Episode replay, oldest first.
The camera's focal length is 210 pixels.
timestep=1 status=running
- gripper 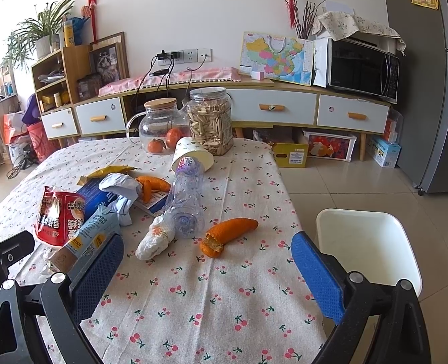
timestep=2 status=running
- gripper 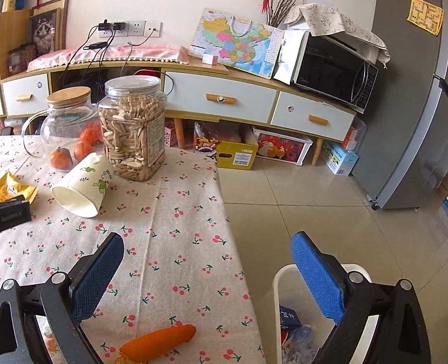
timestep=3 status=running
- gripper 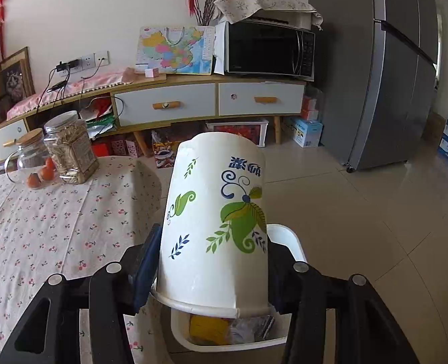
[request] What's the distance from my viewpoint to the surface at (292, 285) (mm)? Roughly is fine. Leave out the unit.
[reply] 71
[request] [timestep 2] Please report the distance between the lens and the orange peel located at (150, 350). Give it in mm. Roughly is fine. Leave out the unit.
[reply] 124
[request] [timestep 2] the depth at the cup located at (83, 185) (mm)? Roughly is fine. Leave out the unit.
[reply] 212
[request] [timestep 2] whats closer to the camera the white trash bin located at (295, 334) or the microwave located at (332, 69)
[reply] white trash bin
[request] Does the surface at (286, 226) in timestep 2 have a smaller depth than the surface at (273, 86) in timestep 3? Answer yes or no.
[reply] yes
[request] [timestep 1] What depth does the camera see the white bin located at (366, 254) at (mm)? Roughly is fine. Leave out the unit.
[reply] 411
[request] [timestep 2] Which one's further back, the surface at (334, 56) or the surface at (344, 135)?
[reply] surface at (344, 135)
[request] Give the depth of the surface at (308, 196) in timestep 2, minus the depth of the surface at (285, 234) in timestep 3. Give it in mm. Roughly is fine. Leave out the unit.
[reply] 534
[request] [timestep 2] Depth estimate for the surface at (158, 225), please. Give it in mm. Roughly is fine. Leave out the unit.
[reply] 255
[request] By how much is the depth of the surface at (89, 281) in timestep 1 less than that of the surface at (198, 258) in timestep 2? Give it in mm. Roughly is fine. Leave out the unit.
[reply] 170
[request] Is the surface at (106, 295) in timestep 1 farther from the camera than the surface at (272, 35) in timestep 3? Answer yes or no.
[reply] no
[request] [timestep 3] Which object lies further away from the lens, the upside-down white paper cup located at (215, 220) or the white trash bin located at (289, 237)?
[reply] white trash bin
